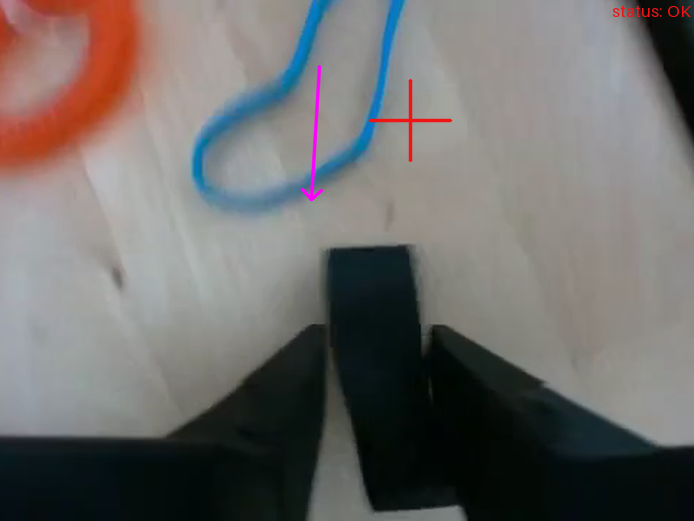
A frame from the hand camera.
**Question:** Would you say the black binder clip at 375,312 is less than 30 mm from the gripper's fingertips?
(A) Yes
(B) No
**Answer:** A

